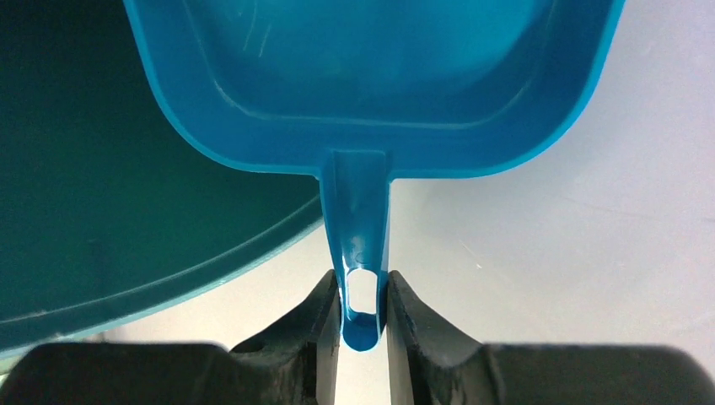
What is the true 3D distance from the blue dustpan near column 371, row 67 to pixel column 344, row 256? Tell me briefly. Just about 5.8 cm.
How far is pixel column 416, row 326 from me, looking through this camera? Tell me briefly. 7.4 cm or so.
Is the blue dustpan near column 371, row 67 nearer than 20 cm to the camera or not? Reply YES or NO. YES.
So how far away from us is pixel column 364, row 126 in this picture? Tell me briefly. Somewhere near 11.4 cm.
From the camera, how far is pixel column 344, row 256? Answer in a sentence. The depth is 11.5 cm.
